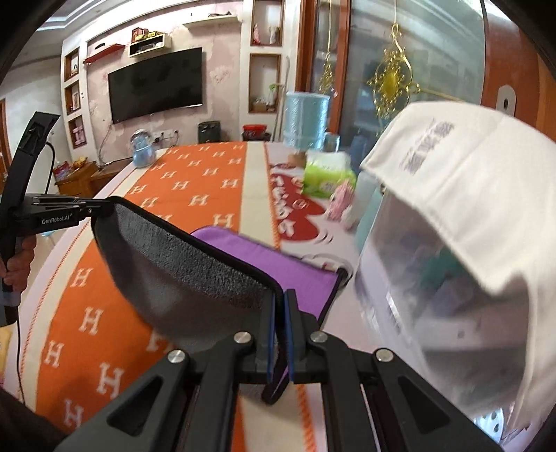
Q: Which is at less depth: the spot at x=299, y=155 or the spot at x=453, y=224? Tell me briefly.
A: That would be the spot at x=453, y=224.
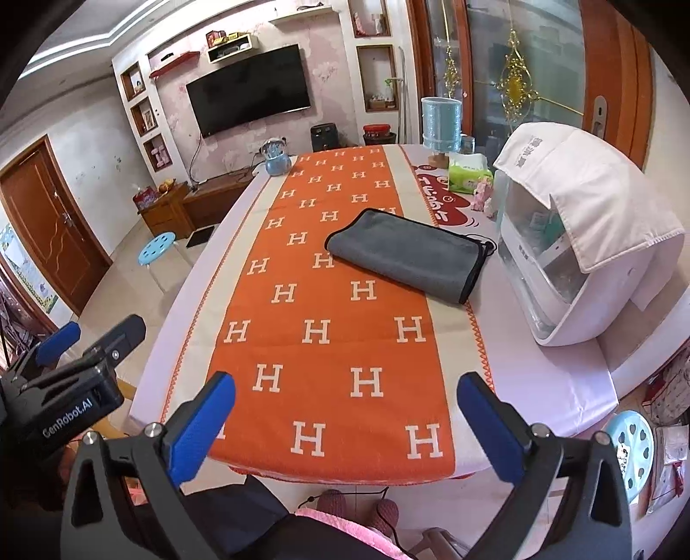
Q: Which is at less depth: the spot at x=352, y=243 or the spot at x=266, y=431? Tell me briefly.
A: That would be the spot at x=266, y=431.
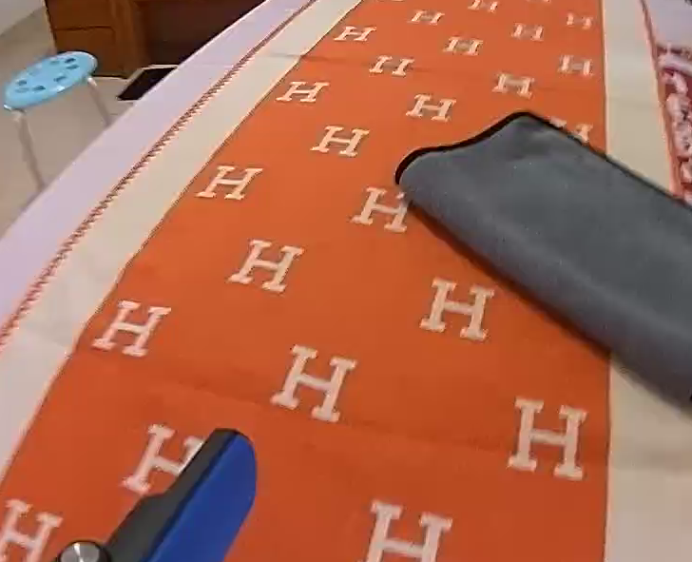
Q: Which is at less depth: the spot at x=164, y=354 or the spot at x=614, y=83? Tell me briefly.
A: That would be the spot at x=164, y=354.
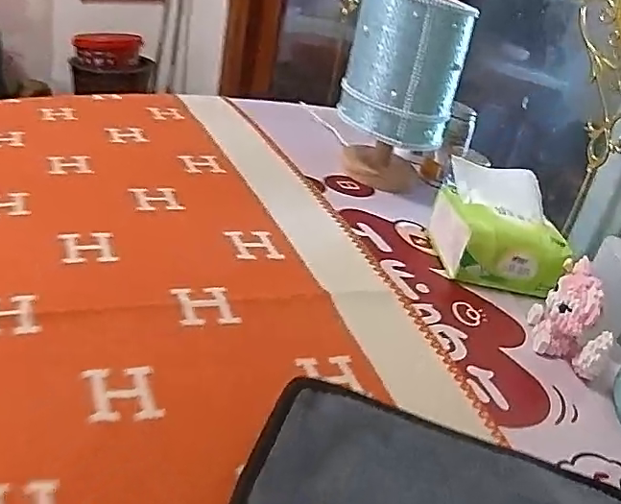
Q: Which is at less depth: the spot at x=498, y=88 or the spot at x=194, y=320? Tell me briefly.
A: That would be the spot at x=194, y=320.
